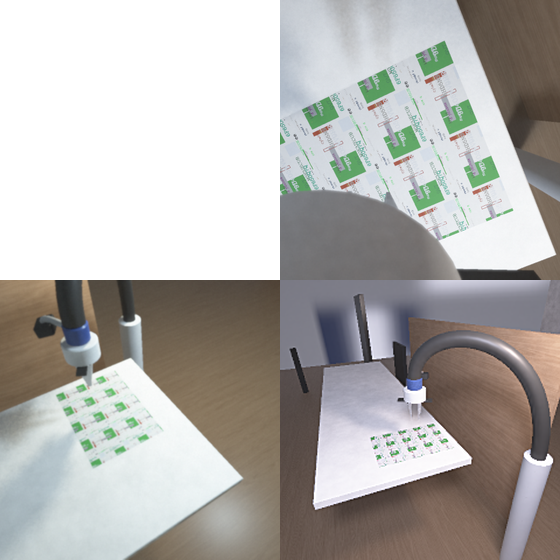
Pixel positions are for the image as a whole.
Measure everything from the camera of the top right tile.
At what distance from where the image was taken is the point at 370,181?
244 mm

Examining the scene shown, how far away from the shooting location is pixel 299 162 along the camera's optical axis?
23.4 centimetres

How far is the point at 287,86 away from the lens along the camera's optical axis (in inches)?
8.71

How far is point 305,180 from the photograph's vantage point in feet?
0.782

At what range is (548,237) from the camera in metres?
0.272

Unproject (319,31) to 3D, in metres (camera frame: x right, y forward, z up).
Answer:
(-0.107, 0.216, 0.115)

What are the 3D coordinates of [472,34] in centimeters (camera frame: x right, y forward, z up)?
(19.3, 81.5, 39.6)

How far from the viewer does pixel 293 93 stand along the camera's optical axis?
223 millimetres

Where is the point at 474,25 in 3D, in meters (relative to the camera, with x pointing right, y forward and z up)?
(0.199, 0.811, 0.424)

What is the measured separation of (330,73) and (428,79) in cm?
10.7

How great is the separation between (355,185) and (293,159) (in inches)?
3.08

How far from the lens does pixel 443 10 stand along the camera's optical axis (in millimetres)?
223

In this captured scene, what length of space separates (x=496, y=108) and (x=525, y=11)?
1.847 ft

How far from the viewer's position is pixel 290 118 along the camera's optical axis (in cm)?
22.6

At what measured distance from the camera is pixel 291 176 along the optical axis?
0.236 metres

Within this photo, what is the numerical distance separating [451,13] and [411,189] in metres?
0.197
